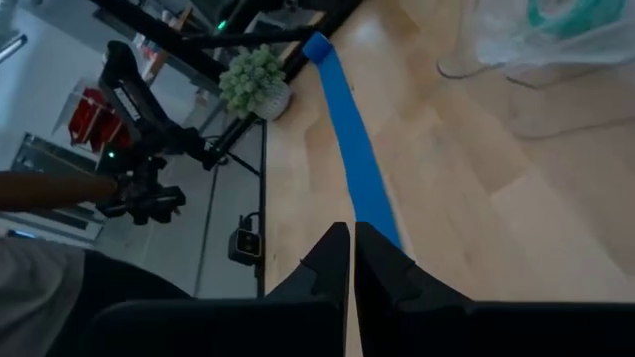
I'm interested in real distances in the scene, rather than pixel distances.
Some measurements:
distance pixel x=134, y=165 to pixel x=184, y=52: 33.0 centimetres
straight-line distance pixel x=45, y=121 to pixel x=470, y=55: 586.5 centimetres
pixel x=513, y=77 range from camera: 32.3 centimetres
